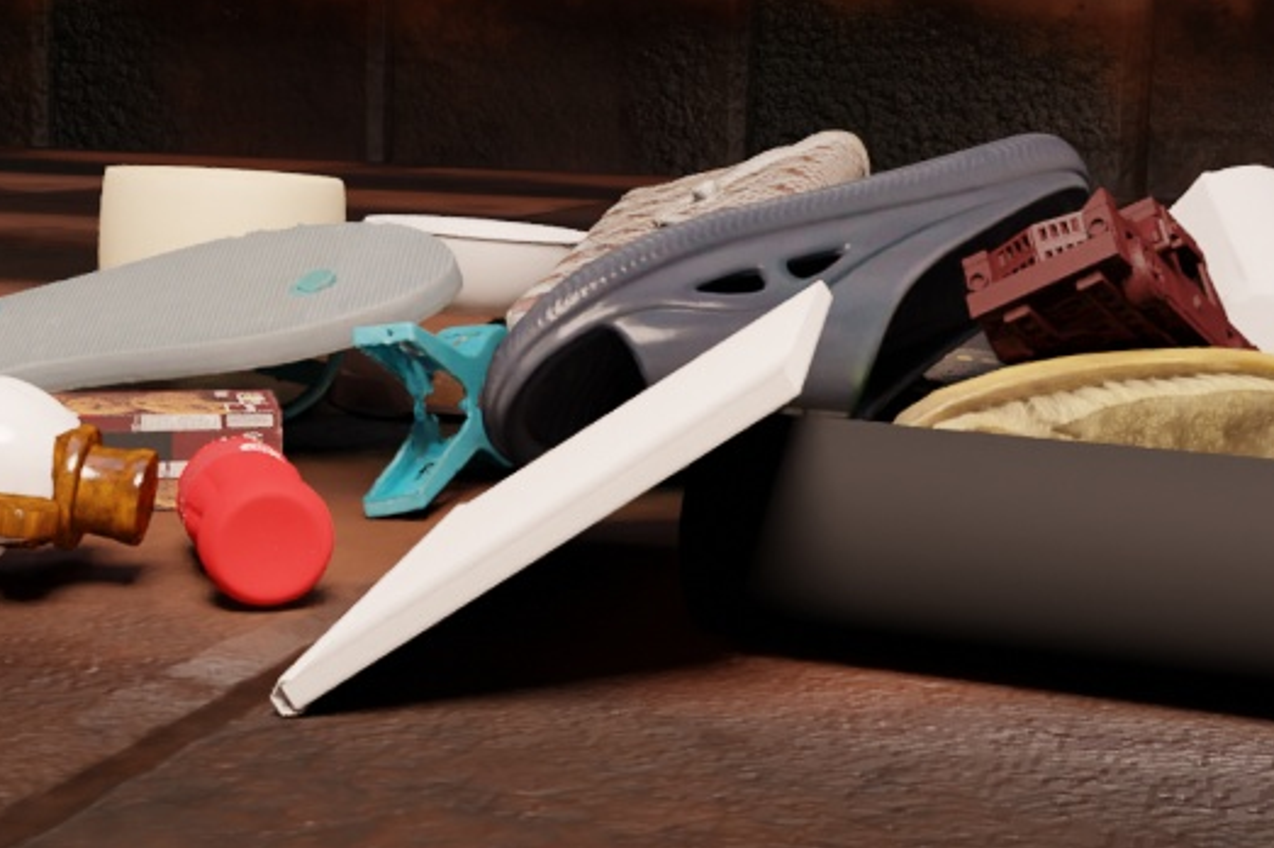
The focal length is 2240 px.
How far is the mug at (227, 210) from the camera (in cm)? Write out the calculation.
Edges: (288, 171), (288, 417)
Physical size across the view ≈ 10.4 cm
Apparent size = 417 - 171 = 246 px
Depth = focal length * physical size / apparent size = 2240 * 10.4 / 246 = 94.7 cm
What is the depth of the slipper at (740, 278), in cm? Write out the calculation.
Edges: (494, 355), (1082, 204)
Physical size across the view ≈ 22.5 cm
Apparent size = sqrt((1082 - 494)^2 + (355 - 204)^2) = 607 px
Depth = focal length * physical size / apparent size = 2240 * 22.5 / 607 = 83.0 cm
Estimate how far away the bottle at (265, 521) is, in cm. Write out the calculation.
Edges: (251, 439), (251, 607)
Physical size across the view ≈ 5.0 cm
Apparent size = 607 - 439 = 168 px
Depth = focal length * physical size / apparent size = 2240 * 5.0 / 168 = 66.7 cm
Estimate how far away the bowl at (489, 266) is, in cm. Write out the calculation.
Edges: (366, 223), (583, 240)
Physical size across the view ≈ 10.2 cm
Apparent size = sqrt((583 - 366)^2 + (240 - 223)^2) = 218 px
Depth = focal length * physical size / apparent size = 2240 * 10.2 / 218 = 104.8 cm
